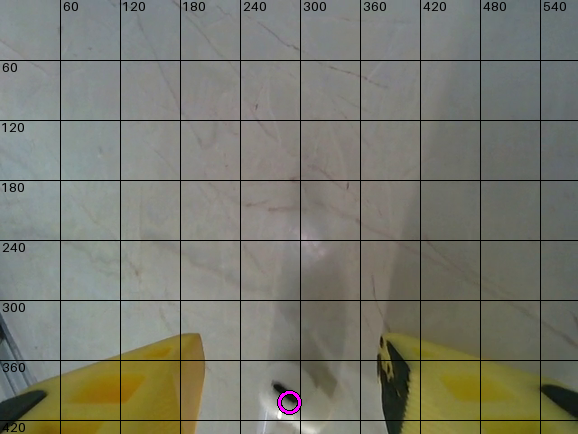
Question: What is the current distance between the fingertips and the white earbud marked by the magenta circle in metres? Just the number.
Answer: 0.032

